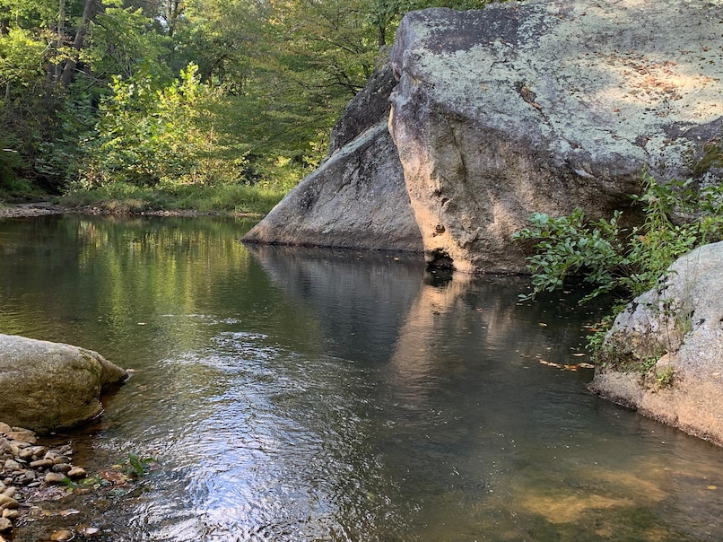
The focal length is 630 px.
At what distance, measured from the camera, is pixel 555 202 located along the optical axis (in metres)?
9.99

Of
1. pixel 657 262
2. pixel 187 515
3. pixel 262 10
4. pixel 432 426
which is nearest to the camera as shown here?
pixel 187 515

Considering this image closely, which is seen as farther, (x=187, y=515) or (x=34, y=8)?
(x=34, y=8)

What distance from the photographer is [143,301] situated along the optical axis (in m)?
8.82

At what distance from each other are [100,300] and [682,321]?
7.14 m

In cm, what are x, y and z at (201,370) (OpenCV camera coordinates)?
(-155, 96, 601)

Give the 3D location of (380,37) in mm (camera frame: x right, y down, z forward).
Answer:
(612, -7813, 21039)

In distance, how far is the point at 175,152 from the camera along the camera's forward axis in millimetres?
28357

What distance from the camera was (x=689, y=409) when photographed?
16.2 feet

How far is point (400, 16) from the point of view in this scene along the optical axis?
19.6 metres

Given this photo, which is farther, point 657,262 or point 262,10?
point 262,10

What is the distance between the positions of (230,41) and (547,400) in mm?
33448

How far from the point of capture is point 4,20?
26.7 m

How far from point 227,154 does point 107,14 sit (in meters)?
10.4

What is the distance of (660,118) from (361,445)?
720 centimetres

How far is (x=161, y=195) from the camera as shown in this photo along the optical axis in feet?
88.7

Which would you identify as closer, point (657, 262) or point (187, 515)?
point (187, 515)

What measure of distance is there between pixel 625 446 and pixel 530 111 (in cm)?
652

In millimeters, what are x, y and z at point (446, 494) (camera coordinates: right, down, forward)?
(497, 1336, 3872)

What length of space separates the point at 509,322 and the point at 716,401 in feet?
12.0

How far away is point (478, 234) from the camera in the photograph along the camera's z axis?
1149 centimetres

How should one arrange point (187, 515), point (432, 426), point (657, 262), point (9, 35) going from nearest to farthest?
1. point (187, 515)
2. point (432, 426)
3. point (657, 262)
4. point (9, 35)

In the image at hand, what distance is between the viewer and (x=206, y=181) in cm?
2880
